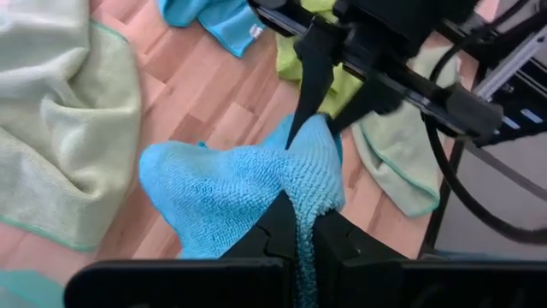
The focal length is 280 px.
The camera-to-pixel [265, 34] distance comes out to forty-three centimetres.
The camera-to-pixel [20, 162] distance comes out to twenty-nine centimetres.
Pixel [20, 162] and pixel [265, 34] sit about thirty-five centimetres from each other.
